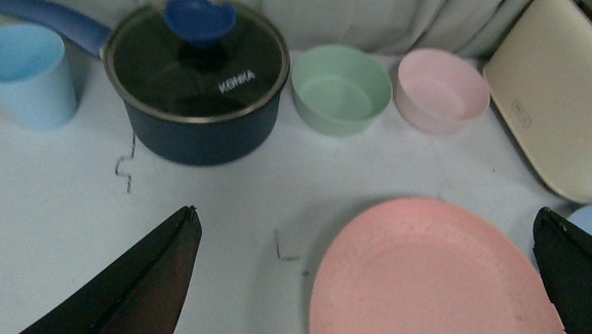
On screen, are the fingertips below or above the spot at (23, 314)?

Above

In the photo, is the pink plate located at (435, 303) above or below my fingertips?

Below

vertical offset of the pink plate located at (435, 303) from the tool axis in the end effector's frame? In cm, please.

Down 25.6 cm

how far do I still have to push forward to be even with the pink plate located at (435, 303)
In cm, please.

16.1 cm

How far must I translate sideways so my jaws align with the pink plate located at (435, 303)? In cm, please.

Right 9.5 cm

